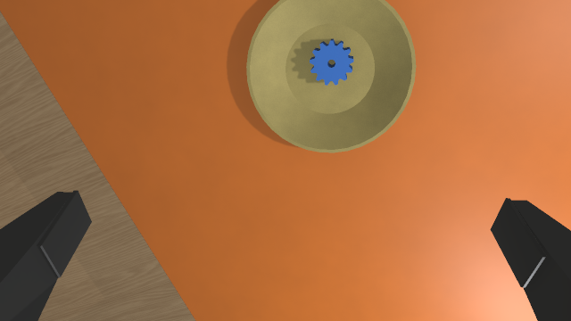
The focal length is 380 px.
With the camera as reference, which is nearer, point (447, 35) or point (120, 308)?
point (447, 35)

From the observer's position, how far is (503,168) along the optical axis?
1.172ft

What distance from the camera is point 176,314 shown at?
4.520ft

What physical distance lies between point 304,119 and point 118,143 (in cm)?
20.3

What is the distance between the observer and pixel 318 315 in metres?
0.45

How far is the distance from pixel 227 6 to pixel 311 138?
0.458 ft

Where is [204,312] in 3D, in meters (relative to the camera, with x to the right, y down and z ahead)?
(-0.100, 0.189, 0.477)

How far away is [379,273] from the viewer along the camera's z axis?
1.374 ft

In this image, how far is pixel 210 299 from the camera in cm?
46.8

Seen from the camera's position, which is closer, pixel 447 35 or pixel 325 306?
pixel 447 35

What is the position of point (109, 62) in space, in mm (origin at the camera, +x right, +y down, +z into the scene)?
(-173, -96, 376)

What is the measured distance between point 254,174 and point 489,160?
225 mm

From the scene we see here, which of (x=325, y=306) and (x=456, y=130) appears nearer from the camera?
(x=456, y=130)

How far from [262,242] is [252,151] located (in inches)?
4.24

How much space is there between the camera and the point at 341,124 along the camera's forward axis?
1.164 feet

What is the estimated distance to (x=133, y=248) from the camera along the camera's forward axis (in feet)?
4.25

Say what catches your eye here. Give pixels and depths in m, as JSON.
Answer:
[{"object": "plate", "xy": [331, 105], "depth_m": 0.355}, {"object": "gear", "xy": [329, 69], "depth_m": 0.324}]

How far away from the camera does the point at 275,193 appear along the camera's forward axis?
402mm
